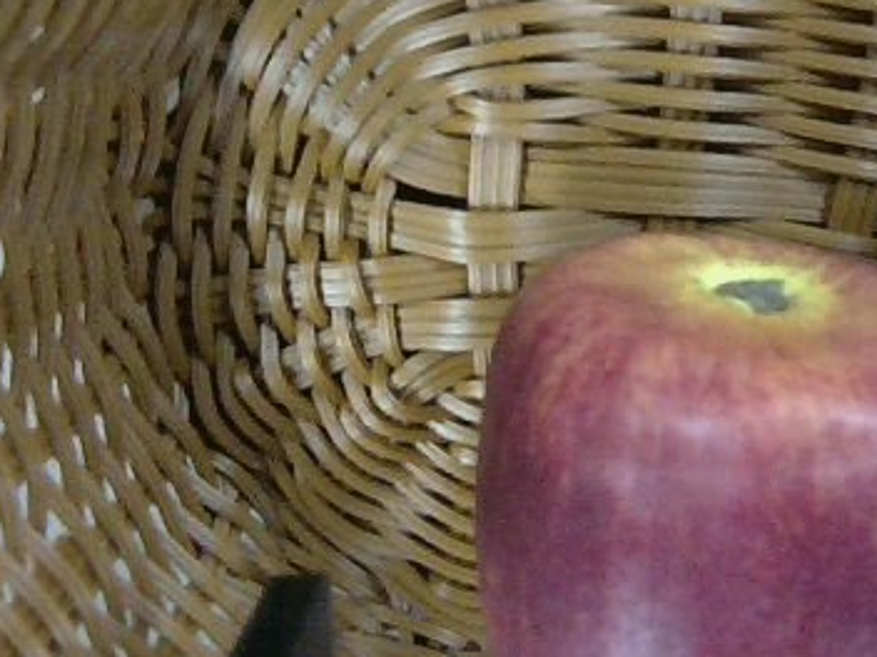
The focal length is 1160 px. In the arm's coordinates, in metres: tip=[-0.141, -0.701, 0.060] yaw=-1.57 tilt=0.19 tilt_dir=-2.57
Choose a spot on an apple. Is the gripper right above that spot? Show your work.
Apple: pixel (746, 459)
Spot straight below the gripper: (655, 600)
Error right in the picture ≈ 0.006 m
Error up in the picture ≈ 0.033 m
Picture right, in the arm's axes = (cos(yaw), sin(yaw)) = (cos(-1.57), sin(-1.57)) = (0.001, -1.000)
Picture up, in the arm's axes = (-sin(yaw), cos(yaw)) = (1.000, 0.001)
Move = error right * picture right + error up * picture up = 0.006 * (0.001, -1.000) + 0.033 * (1.000, 0.001) = (0.033, -0.006) m
Target = tip + move = (-0.141, -0.701) + (0.033, -0.006) = (-0.108, -0.707) m
Length of the move = sqrt(0.033^2 + (-0.006)^2) = 0.034 m
Lined up (within 0.02 m)? 0.034 >= 0.02, so no
